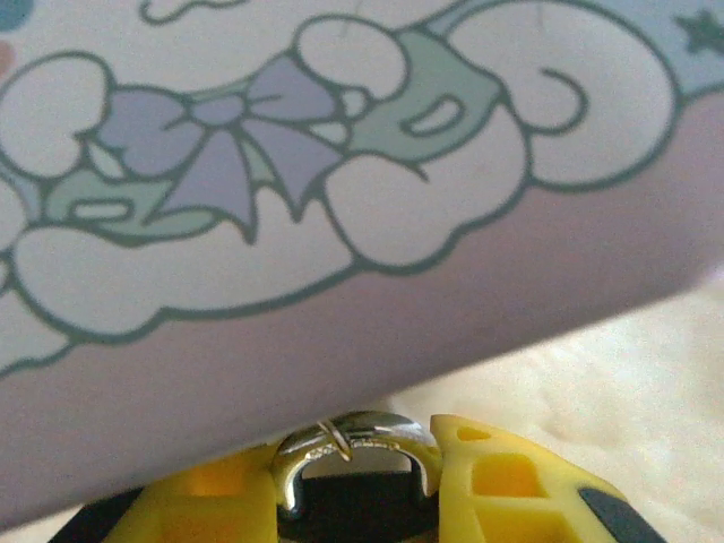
(1) How far is the lilac tin @ 373,339 from me, looking through this camera?
Solution: 4.5cm
(2) How far is point 61,492 from me, looking through this camera?
Solution: 4.2cm
(3) How far is point 656,387 from me, looking through this camera?
Solution: 10.6cm
(4) How far is point 528,446 from me, looking through this camera?
Solution: 7.4cm
(5) How far is point 517,398 from me, looking through this camera?
Solution: 10.4cm
